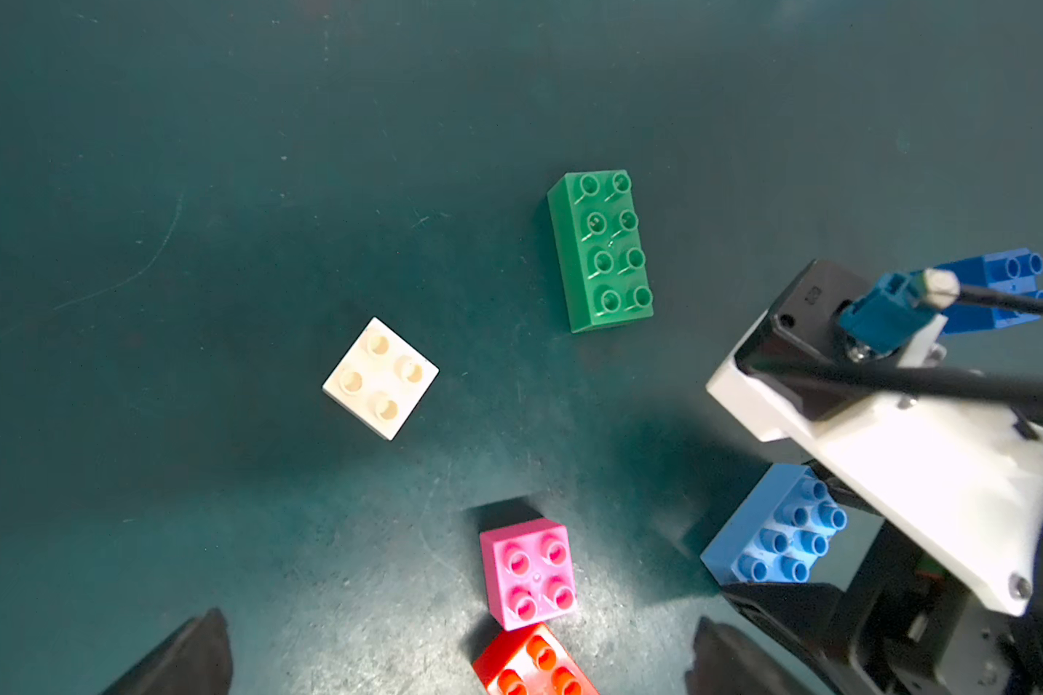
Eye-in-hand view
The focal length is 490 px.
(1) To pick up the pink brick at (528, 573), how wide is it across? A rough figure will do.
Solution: 35mm.
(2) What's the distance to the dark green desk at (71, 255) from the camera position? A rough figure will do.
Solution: 175mm.
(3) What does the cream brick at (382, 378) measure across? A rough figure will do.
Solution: 31mm.
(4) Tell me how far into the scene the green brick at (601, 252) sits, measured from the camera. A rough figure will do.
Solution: 207mm.
